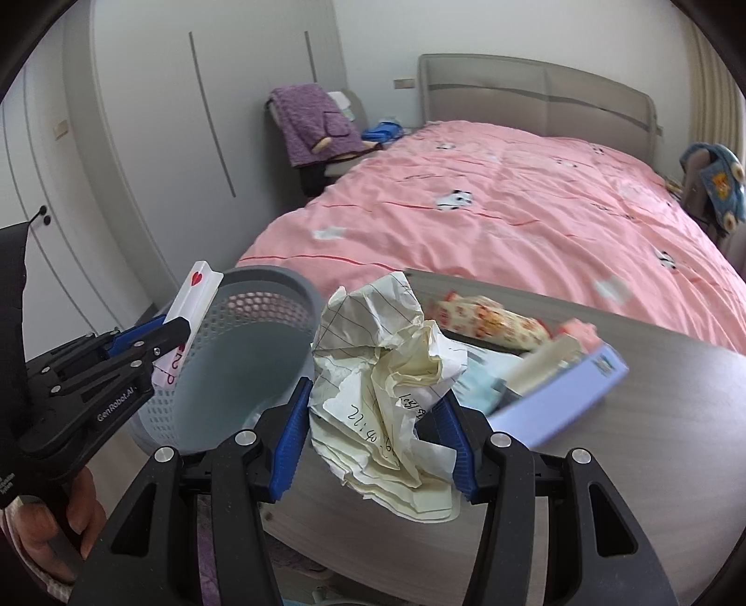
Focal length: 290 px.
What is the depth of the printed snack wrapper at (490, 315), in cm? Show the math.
Actual size ≈ 3.7 cm
Opposite edges: (482, 341), (495, 301)
Size in the image = √((495 - 482)² + (341 - 301)²) = 42 px
Distance = focal length · actual size / size in the image = 290 · 3.7 / 42 = 25.5 cm
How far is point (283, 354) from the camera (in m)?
0.423
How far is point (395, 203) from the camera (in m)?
0.644
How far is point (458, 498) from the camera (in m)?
0.082
